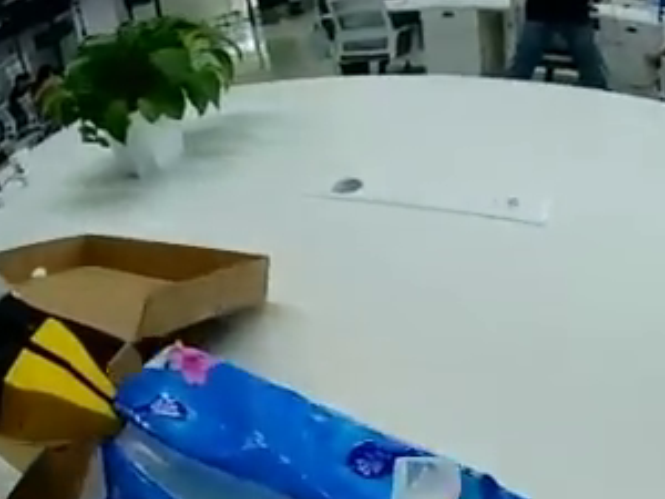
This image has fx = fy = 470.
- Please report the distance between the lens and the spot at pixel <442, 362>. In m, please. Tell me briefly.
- Looks like 0.333 metres.
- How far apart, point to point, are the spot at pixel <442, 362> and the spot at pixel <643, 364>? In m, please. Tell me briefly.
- Somewhere around 0.159 metres.
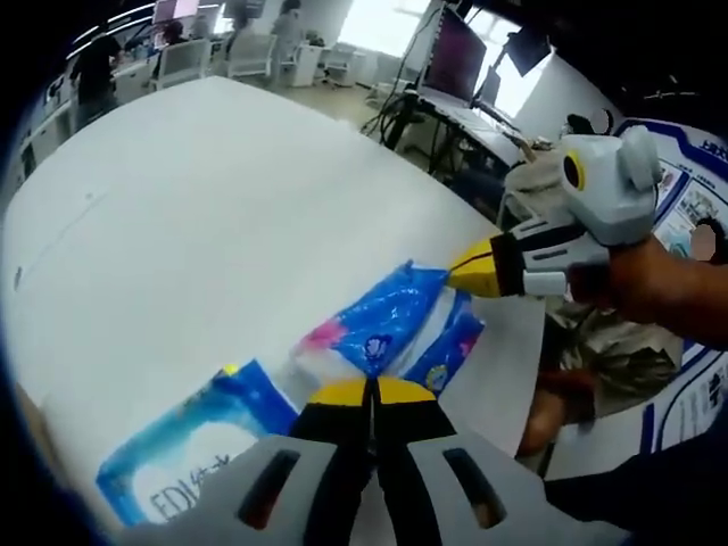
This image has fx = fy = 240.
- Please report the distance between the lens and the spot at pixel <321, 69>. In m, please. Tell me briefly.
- Looks like 2.853 metres.
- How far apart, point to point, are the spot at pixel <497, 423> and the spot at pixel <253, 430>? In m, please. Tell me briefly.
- Somewhere around 0.211 metres.
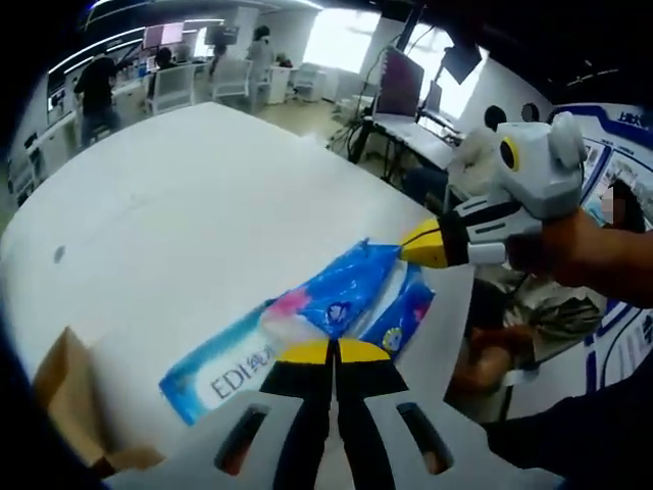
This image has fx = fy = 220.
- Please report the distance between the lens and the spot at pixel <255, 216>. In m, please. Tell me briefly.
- Looks like 0.327 metres.
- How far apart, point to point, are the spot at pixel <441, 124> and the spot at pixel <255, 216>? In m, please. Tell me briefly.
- Somewhere around 1.374 metres.
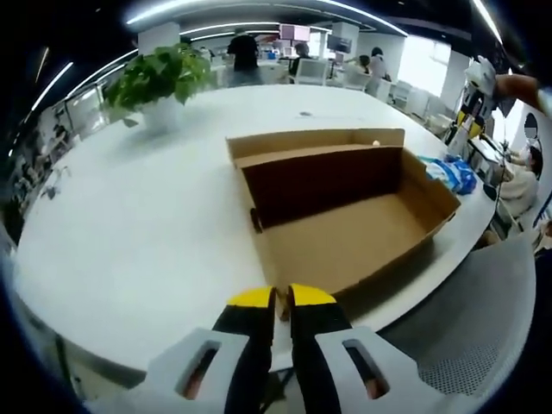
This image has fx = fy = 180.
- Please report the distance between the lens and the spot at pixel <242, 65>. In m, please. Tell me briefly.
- Looks like 2.083 metres.
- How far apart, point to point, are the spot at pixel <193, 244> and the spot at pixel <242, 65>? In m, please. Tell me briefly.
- Somewhere around 2.877 metres.
